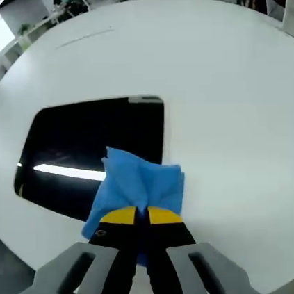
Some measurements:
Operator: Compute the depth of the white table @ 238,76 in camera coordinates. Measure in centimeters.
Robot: 18.3 centimeters
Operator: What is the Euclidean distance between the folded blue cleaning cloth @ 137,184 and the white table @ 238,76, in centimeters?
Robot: 22.2 centimeters
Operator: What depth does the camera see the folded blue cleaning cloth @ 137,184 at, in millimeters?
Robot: 116 millimeters
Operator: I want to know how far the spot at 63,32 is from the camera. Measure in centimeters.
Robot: 45.2 centimeters
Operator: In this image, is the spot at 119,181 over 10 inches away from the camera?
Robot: no
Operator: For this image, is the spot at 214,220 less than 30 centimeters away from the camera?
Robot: yes
